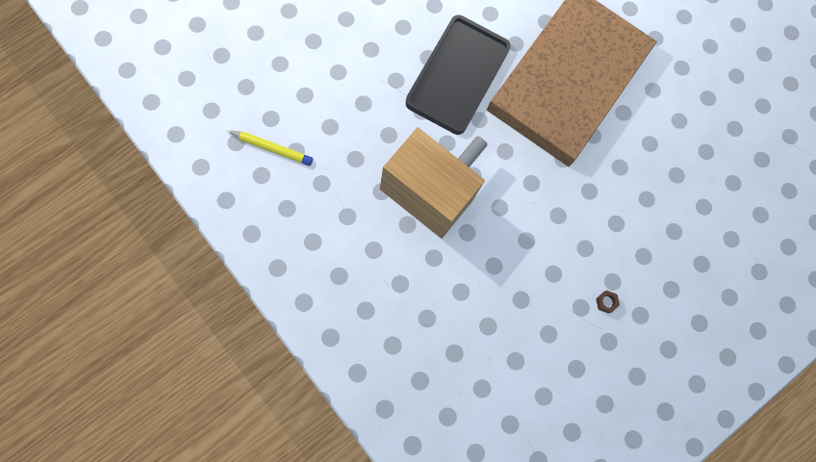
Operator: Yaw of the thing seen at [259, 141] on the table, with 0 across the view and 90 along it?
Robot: 20°
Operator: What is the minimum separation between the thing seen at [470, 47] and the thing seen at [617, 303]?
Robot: 21 centimeters
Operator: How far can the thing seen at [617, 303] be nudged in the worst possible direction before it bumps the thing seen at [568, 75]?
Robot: 13 centimeters
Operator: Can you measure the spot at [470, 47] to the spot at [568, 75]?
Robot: 11 centimeters
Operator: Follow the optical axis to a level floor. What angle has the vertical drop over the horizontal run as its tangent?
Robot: 77°
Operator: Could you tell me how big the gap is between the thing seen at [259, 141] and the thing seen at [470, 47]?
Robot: 11 centimeters
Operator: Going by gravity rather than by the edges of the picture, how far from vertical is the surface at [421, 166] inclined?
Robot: 90°
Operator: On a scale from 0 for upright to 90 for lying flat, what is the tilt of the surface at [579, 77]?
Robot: 90°
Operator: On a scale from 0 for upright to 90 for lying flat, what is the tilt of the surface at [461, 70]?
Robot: 90°
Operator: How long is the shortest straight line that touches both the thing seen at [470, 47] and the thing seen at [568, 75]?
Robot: 1 centimeter
